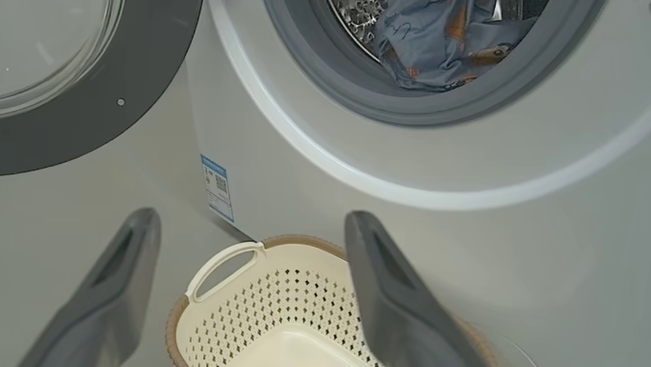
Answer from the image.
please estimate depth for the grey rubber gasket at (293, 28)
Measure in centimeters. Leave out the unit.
49.0
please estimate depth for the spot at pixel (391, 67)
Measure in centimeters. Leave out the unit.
51.1
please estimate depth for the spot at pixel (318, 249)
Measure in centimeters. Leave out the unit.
56.3
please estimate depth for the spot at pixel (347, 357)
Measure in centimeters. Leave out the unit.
59.7
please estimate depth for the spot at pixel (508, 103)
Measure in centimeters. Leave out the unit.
39.7
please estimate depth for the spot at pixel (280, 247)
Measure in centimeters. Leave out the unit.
55.9
